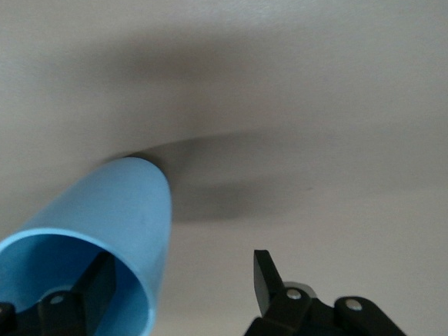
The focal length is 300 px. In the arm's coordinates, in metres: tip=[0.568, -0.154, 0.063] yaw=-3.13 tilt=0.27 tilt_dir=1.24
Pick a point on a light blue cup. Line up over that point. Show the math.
Light blue cup: pixel (115, 211)
Where the gripper would land: (196, 196)
Gap right in the image ≈ -0.031 m
Gap up in the image ≈ 0.037 m, ignoring height (the point only appears below the landing spot because of the viewpoint)
Image right, in the arm's axes = (cos(yaw), sin(yaw)) = (cos(-3.13), sin(-3.13)) = (-1.000, -0.012)
Image up, in the arm's axes = (-sin(yaw), cos(yaw)) = (0.012, -1.000)
Move = gap right × image right + gap up × image up = -0.031 × (-1.000, -0.012) + 0.037 × (0.012, -1.000) = (0.031, -0.037) m
Target = tip + move = (0.568, -0.154) + (0.031, -0.037) = (0.599, -0.191) m
Distance to move = √(0.031² + (-0.037)²) = 0.048 m
Lined up before the move (within 0.02 m)? 0.048 ≥ 0.02, so no
